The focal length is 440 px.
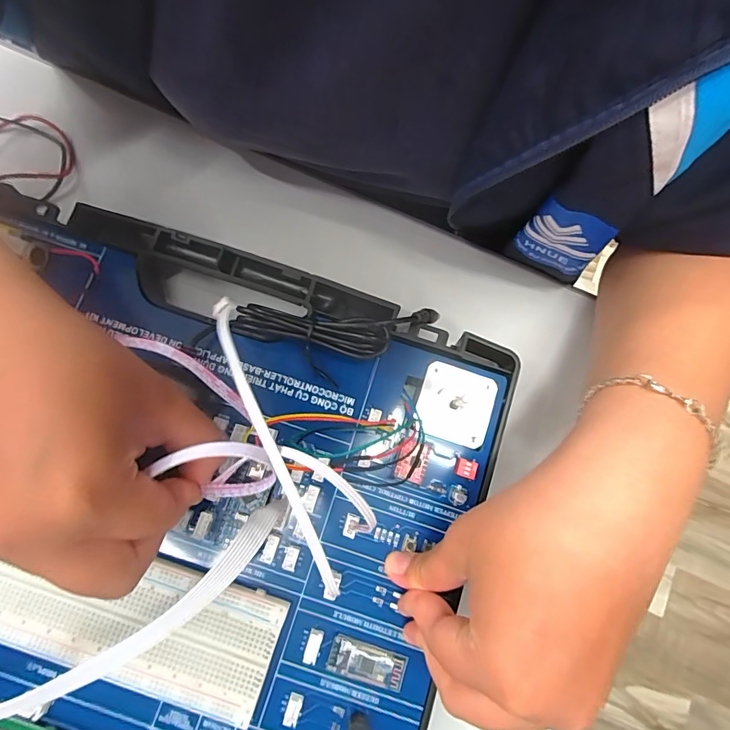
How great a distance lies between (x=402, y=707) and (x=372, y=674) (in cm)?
2.2

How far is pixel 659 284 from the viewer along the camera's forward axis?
22.8 centimetres

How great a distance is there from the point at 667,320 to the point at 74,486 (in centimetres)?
25.2

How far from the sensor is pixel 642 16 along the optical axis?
0.145 metres

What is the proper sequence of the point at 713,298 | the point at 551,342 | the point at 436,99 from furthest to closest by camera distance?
the point at 551,342 → the point at 713,298 → the point at 436,99

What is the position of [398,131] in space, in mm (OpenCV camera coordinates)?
(16, -115, 217)

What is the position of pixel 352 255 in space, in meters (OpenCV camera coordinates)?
(-0.009, -0.080, 0.324)

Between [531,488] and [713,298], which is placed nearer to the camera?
[531,488]

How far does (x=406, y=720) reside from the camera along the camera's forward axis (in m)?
0.218

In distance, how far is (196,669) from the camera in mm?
209

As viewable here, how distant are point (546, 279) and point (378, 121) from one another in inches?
6.64

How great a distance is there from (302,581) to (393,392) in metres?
0.111

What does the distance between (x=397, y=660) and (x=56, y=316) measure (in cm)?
21.6

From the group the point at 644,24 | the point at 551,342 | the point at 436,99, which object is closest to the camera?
the point at 644,24

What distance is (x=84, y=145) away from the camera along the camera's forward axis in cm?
31.6

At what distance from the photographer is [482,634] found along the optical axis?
0.154 m

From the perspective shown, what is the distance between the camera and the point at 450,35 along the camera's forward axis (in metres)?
0.176

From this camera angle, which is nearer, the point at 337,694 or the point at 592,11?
the point at 592,11

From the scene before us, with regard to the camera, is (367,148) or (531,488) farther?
(367,148)

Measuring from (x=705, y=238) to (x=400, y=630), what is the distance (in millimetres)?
252

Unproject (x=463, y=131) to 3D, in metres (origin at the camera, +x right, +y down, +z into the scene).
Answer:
(0.046, -0.109, 0.207)

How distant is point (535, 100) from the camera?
17.8 cm

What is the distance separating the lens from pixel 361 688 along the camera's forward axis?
219 mm
